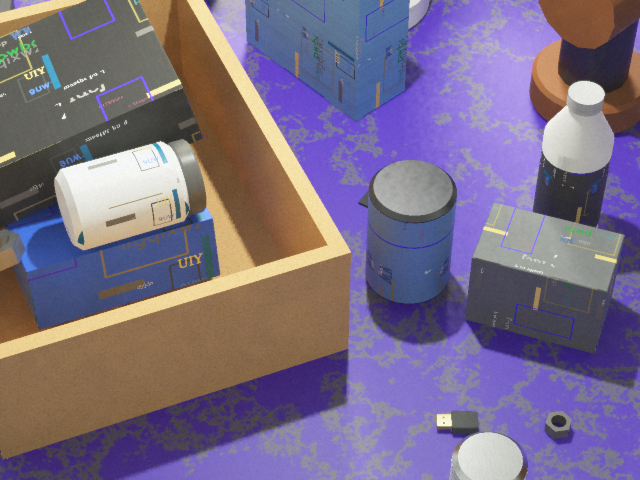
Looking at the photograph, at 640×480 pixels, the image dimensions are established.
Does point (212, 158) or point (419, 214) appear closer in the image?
point (419, 214)

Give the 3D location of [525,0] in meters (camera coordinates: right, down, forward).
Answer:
(0.217, -0.253, 1.663)

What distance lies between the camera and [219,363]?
1.28 metres

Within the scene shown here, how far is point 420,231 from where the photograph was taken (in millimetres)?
1299

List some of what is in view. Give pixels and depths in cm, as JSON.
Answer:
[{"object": "USB stick", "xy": [459, 422], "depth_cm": 127.3}, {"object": "bottle", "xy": [575, 158], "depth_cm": 133.4}]

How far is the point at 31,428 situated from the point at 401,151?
464 millimetres

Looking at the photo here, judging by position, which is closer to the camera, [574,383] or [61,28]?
[574,383]

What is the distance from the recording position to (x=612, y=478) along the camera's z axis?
49.05 inches

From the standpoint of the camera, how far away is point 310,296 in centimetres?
126.7

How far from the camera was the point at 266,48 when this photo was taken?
1590mm

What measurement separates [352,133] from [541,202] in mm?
219

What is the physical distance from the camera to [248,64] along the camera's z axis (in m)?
1.59

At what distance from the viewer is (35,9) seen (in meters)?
1.46

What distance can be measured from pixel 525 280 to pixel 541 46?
394 millimetres

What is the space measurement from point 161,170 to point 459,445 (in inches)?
13.77

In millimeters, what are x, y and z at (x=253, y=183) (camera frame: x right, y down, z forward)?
(-60, -51, 1426)

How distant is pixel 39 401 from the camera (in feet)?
4.01
